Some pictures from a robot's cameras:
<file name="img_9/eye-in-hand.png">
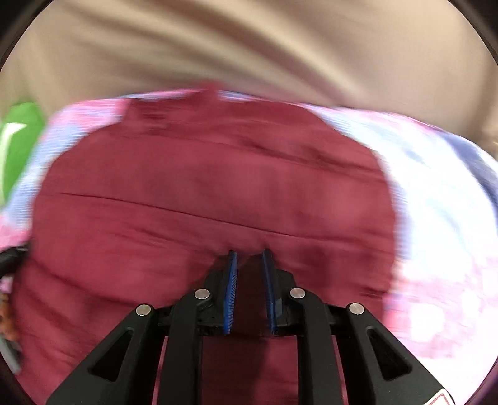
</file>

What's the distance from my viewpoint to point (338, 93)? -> 28.5 centimeters.
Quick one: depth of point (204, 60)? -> 25.2 centimeters.
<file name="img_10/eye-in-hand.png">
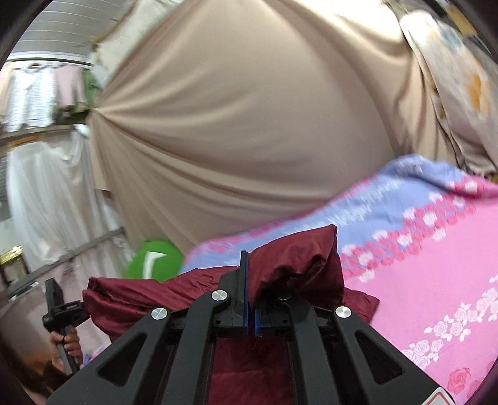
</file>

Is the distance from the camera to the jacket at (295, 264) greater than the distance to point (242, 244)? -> No.
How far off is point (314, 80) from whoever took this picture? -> 52.9 centimeters.
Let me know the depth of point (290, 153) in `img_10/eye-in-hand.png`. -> 64.7 centimeters.
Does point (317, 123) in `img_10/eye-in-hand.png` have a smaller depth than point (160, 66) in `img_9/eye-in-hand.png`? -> No.
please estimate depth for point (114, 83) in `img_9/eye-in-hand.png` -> 27.2 centimeters.
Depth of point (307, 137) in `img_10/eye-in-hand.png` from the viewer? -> 61.4 centimeters.
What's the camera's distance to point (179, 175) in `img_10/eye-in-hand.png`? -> 79.5 centimeters.
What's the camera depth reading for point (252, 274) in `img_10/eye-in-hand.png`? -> 9.0 centimeters.
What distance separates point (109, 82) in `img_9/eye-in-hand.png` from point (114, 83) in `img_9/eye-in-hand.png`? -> 1.6 centimeters.
